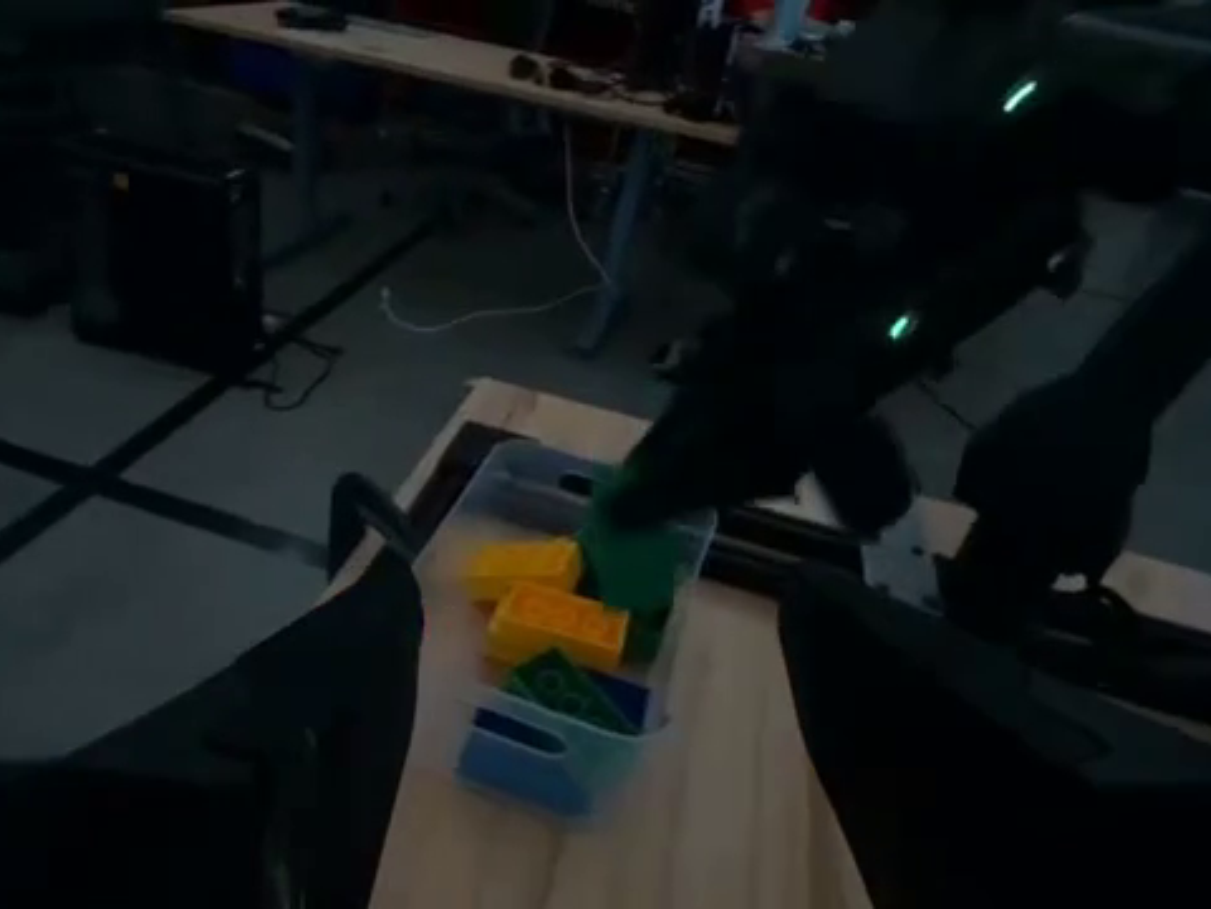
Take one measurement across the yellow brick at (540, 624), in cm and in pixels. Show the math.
Physical size ~ 7.1 cm
Edge pixels: (491, 621), (625, 631)
Size in pixels = sqrt((625 - 491)**2 + (631 - 621)**2) = 134 px
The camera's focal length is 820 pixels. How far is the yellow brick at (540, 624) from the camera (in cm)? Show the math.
Depth = focal length * physical size / size in pixels = 820 * 7.1 / 134 = 43.4 cm
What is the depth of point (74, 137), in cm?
206.8
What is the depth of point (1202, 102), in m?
0.274
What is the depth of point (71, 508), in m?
1.693
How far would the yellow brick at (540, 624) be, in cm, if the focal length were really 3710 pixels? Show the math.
Depth = focal length * physical size / size in pixels = 3710 * 7.1 / 134 = 196.6 cm
